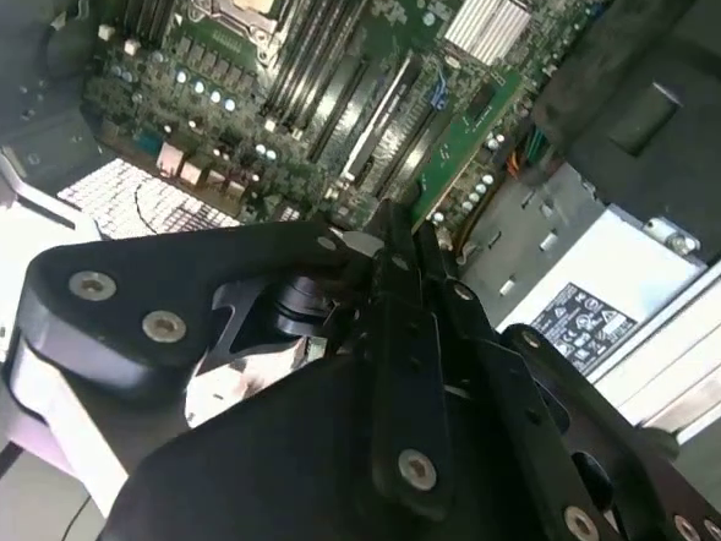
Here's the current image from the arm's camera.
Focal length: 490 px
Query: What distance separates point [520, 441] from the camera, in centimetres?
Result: Its depth is about 7.8cm.
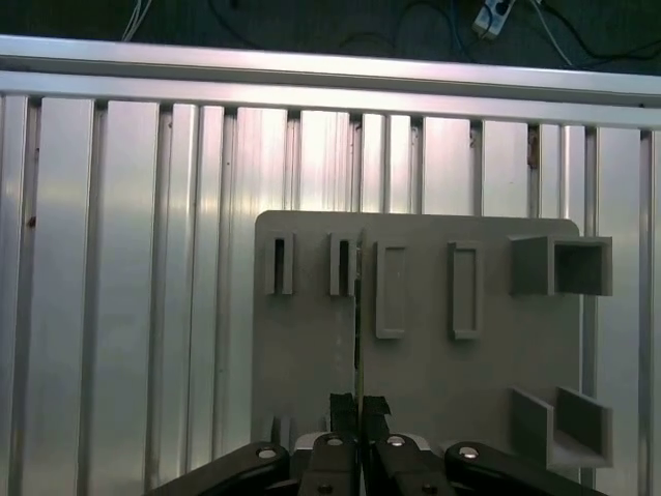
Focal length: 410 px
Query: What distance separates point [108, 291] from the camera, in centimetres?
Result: Its depth is about 24.8cm.
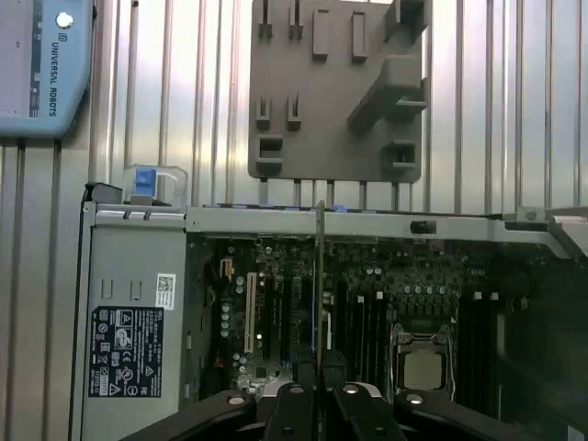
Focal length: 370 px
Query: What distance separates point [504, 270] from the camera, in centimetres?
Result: Its depth is about 41.2cm.
